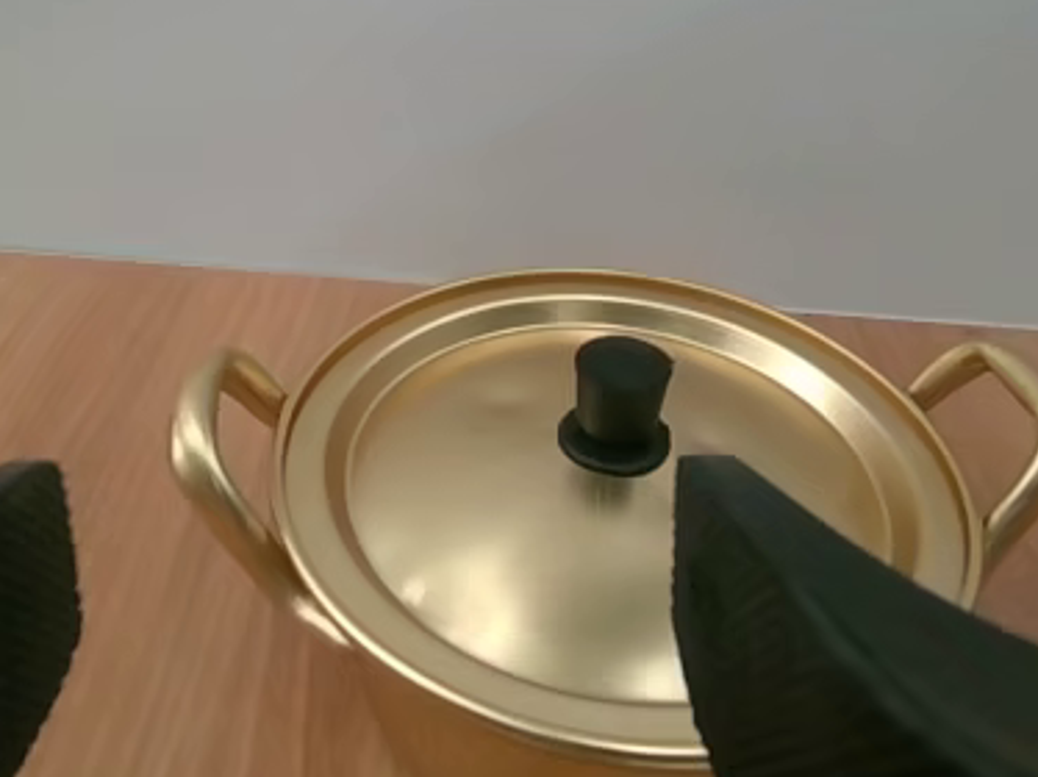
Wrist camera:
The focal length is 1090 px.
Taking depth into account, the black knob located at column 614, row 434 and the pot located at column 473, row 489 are 3.5 cm apart.
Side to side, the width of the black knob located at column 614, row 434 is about 2.0 cm.
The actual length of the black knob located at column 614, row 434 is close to 3.1 cm.
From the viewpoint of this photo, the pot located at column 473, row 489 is 24.5 cm away.
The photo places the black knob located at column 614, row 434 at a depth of 24.7 cm.
